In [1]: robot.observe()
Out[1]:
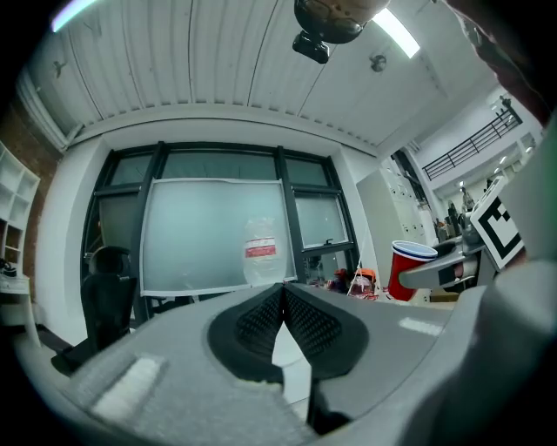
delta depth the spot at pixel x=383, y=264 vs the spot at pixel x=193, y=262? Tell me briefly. 17cm.
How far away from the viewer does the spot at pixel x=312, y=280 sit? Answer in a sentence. I'd say 164cm.
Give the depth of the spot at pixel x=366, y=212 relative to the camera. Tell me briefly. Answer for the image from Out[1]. Roughly 153cm from the viewpoint.
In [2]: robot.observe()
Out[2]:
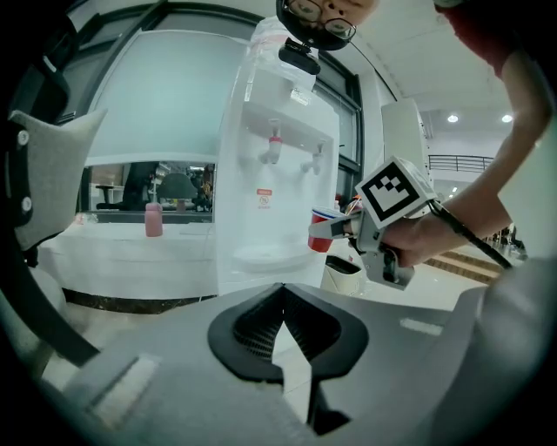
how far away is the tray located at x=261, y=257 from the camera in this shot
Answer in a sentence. The tray located at x=261, y=257 sits about 24cm away.
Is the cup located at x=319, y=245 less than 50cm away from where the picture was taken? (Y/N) Y.
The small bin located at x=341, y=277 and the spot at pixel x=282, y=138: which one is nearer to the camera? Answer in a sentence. The spot at pixel x=282, y=138 is the nearer one.
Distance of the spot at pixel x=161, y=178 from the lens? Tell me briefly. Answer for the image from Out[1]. About 128cm from the camera.
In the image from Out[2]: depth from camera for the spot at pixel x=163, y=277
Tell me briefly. 47cm from the camera.
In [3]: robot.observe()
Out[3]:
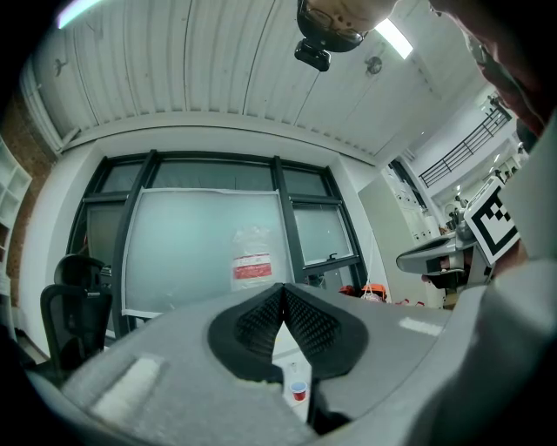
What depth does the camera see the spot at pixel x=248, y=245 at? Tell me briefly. 58cm.
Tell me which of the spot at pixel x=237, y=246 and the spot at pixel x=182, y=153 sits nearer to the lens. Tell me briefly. Going with the spot at pixel x=237, y=246.
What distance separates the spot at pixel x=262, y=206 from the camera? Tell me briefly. 145cm, roughly.
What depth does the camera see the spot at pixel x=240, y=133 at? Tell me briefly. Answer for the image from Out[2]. Approximately 21cm.
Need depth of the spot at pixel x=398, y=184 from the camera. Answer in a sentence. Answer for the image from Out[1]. I'd estimate 135cm.
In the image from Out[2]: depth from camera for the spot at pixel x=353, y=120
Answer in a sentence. That's 131cm.
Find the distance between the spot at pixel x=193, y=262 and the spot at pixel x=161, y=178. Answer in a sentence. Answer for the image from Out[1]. They're about 115cm apart.
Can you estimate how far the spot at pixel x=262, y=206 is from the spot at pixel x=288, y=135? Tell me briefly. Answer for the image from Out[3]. Best guess: 103cm.
